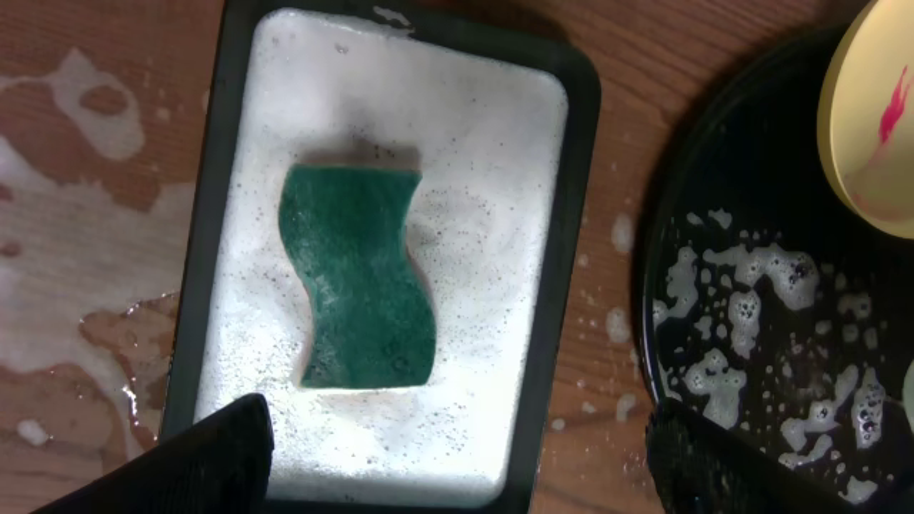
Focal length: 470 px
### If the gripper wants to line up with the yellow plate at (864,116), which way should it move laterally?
right

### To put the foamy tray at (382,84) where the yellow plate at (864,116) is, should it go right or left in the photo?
right

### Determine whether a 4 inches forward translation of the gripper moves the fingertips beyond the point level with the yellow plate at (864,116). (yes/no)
no

